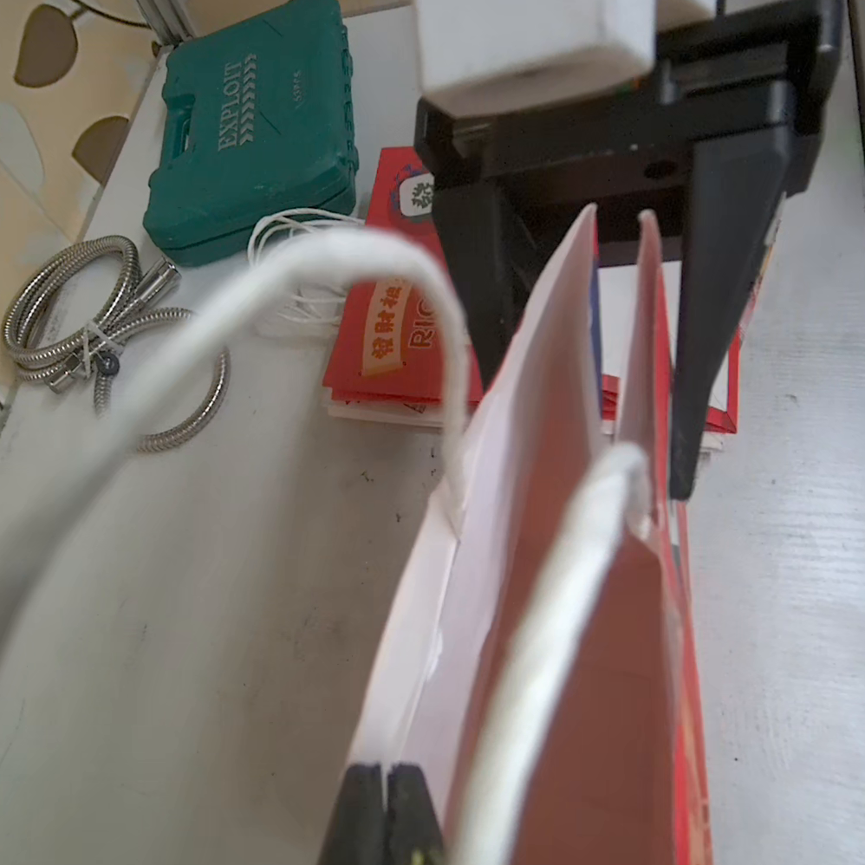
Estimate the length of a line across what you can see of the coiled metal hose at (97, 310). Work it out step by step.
True size ≈ 14.2 cm
Opposite edges: (32, 382), (138, 267)
Size in pixels = √((138 - 32)² + (382 - 267)²) = 156 px
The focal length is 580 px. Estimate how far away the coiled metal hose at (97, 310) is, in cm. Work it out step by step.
Distance from the camera = focal length · true size / size in pixels = 580 · 14.2 / 156 = 52.8 cm
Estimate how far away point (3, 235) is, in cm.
57.3
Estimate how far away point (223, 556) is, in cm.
43.1
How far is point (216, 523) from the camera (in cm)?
44.3
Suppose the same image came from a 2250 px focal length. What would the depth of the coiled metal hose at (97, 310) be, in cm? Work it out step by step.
Distance from the camera = focal length · true size / size in pixels = 2250 · 14.2 / 156 = 204.8 cm
